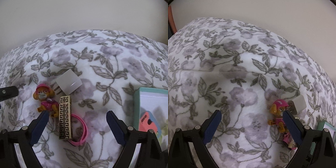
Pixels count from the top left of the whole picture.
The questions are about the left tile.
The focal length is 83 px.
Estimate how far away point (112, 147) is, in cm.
11.3
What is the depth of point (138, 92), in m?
0.12
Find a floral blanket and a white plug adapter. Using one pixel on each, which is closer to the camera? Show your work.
Floral blanket: at (102, 68), depth ≈ 18.9 cm
White plug adapter: at (68, 83), depth ≈ 16.2 cm
Compare the depths: 16.2 < 18.9
Closer to the camera: white plug adapter
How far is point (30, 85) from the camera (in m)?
0.22
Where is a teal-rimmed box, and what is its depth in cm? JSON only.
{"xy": [137, 101], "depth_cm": 11.9}
